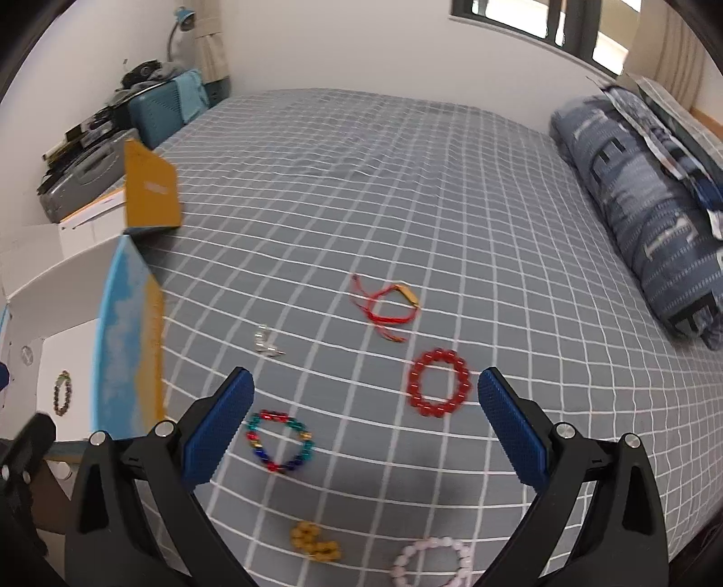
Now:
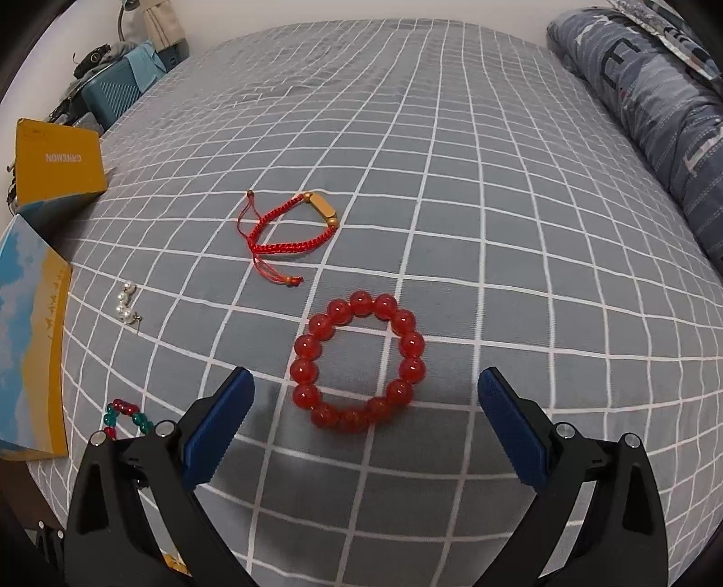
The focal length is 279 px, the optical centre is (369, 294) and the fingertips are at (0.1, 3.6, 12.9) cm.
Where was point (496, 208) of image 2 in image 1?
[503, 301]
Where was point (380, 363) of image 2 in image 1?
[448, 384]
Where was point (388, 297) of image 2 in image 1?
[452, 351]
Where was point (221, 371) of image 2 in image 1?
[364, 389]
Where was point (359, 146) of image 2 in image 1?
[419, 248]
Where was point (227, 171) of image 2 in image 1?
[326, 250]
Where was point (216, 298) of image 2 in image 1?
[349, 346]
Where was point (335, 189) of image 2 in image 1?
[412, 282]
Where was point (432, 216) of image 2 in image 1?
[469, 306]
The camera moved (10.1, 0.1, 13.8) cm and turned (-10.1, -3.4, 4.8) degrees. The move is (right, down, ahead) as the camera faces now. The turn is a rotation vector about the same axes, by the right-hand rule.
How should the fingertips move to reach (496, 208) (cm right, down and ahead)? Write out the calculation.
Match in image 1: (503, 301)
Lens distortion: too large to triangulate
Depth ≈ 19.9 cm
Right of the camera ≈ 10.1 cm
Down from the camera ≈ -6.9 cm
Offset = (right, down, depth) − fingertips = (10.1, -6.9, 19.9) − (0.1, 3.6, 12.9) = (10.0, -10.5, 7.0) cm
Would the fingertips close on that exact spot? no
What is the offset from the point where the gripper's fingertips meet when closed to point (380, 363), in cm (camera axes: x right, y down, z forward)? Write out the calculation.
Match in image 1: (448, 384)
Lens distortion: too large to triangulate
Depth ≈ 14.3 cm
Right of the camera = (x − centre x) × depth / focal length = (380 − 369) × 14.3 / 279 = 0.6 cm
Down from the camera = (y − centre y) × depth / focal length = (363 − 294) × 14.3 / 279 = 3.5 cm
Offset = (right, down, depth) − fingertips = (0.6, 3.5, 14.3) − (0.1, 3.6, 12.9) = (0.5, -0.1, 1.4) cm
Would the fingertips close on that exact spot? maybe
